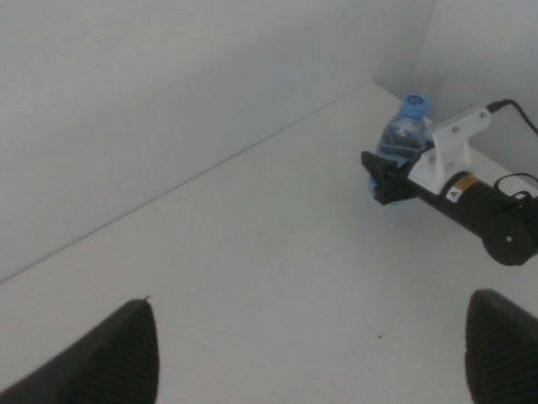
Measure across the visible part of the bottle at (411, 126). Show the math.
True size ~ 8.2 cm
Endpoints: (392, 158), (427, 103)
Size in pixels = sqrt((427 - 392)**2 + (158 - 103)**2) = 65 px
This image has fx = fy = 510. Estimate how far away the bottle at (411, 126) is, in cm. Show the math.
Distance = focal length * true size / size in pixels = 510 * 8.2 / 65 = 64.3 cm
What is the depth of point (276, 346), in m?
0.58
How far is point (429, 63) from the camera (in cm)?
101.8
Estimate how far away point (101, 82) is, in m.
0.54
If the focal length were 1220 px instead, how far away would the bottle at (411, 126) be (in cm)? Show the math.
Distance = focal length * true size / size in pixels = 1220 * 8.2 / 65 = 153.9 cm
